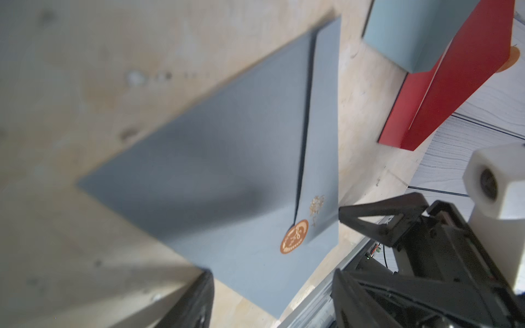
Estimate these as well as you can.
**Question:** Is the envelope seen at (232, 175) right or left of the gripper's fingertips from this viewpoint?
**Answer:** Left.

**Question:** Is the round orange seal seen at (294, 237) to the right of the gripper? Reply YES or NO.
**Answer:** YES.

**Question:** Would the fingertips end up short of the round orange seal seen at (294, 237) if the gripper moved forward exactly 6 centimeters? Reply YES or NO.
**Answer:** NO.

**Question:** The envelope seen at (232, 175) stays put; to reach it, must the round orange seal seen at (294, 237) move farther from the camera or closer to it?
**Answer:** Closer.

